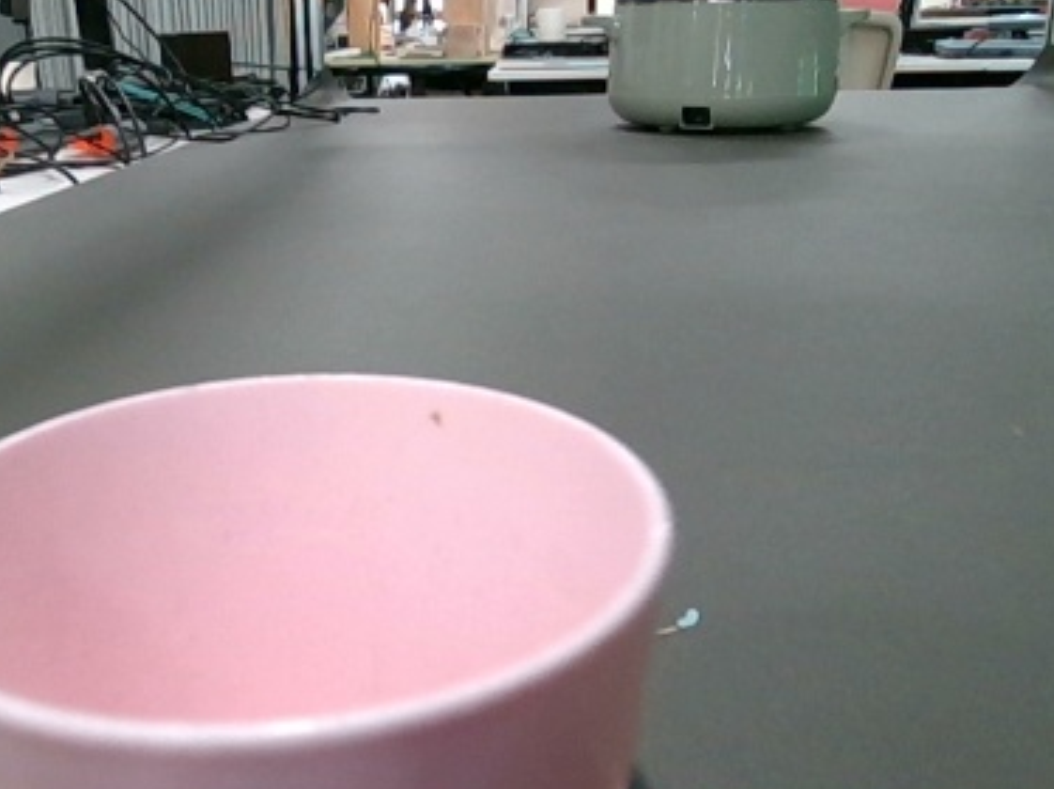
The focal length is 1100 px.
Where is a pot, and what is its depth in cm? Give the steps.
Pixel: (725, 49)
Edges: (612, 38), (841, 38)
Apparent size = 841 − 612 = 229 px
True size ≈ 23.5 cm
Distance from the camera = focal length × true size / apparent size = 1100 × 23.5 / 229 = 112.9 cm
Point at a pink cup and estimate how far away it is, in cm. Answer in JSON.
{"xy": [269, 663], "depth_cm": 14.2}
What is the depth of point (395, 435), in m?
0.137
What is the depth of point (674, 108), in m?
1.149
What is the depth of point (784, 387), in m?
0.381
